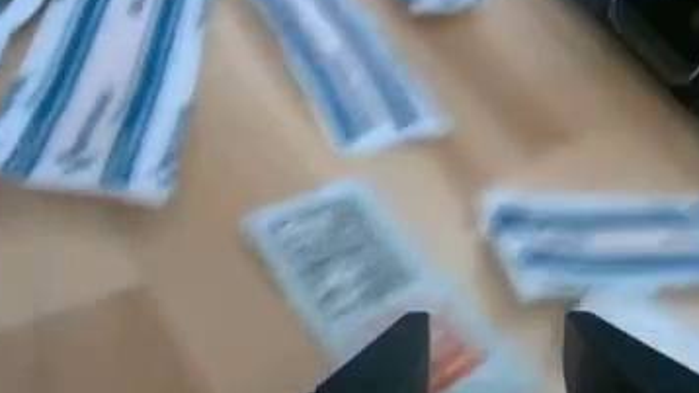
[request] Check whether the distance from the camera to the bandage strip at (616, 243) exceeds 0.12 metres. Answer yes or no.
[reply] Yes.
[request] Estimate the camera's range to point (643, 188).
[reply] I'd say 0.180 metres.
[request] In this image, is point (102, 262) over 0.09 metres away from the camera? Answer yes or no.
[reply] Yes.
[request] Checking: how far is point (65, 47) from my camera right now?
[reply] Its depth is about 0.149 metres.
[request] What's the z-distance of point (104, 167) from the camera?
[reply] 0.130 metres, roughly.
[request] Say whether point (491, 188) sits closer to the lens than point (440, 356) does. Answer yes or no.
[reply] No.
